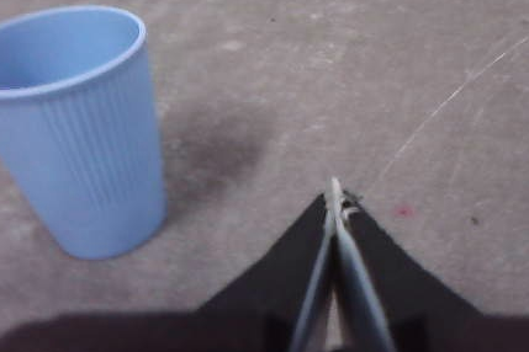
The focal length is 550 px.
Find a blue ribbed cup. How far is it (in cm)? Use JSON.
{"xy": [96, 163], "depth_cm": 24.4}
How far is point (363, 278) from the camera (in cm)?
9.0
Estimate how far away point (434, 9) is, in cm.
51.3
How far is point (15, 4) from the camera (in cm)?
56.6
